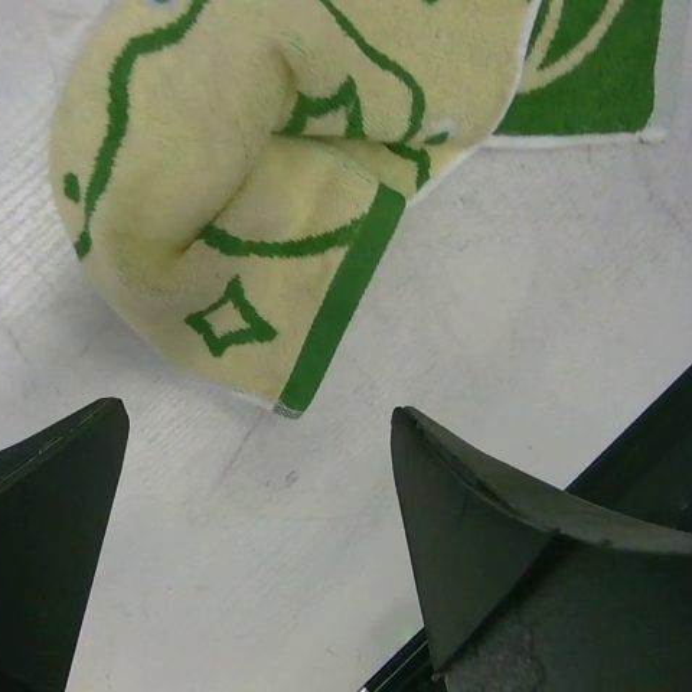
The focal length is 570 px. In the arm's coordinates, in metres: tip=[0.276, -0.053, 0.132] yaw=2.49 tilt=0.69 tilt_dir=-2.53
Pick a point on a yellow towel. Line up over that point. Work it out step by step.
Yellow towel: at (183, 216)
Where the gripper would land: (209, 336)
Error right in the picture ≈ -0.010 m
Error up in the picture ≈ 0.051 m
Picture right, in the arm's axes = (cos(yaw), sin(yaw)) = (cos(2.49), sin(2.49)) = (-0.795, 0.606)
Picture up, in the arm's axes = (-sin(yaw), cos(yaw)) = (-0.606, -0.795)
Move = error right × picture right + error up × picture up = -0.010 × (-0.795, 0.606) + 0.051 × (-0.606, -0.795) = (-0.023, -0.047) m
New position = tip + move = (0.276, -0.053) + (-0.023, -0.047) = (0.253, -0.100) m
Distance to move = √((-0.023)² + (-0.047)²) = 0.052 m
Lined up before moving (within 0.02 m)? 0.052 ≥ 0.02, so no
